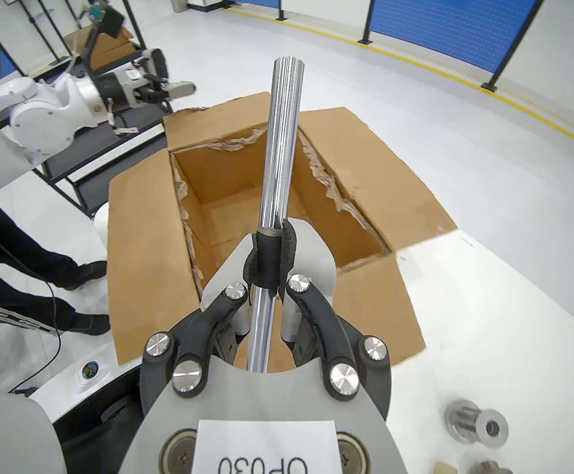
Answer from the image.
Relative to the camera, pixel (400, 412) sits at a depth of 303 millimeters.
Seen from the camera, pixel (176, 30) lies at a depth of 2932 millimeters.
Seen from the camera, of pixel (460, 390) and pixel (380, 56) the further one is pixel (380, 56).
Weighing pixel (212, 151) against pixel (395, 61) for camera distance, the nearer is pixel (212, 151).
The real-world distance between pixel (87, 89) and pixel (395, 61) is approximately 2830 millimeters.
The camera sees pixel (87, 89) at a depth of 324 millimeters.
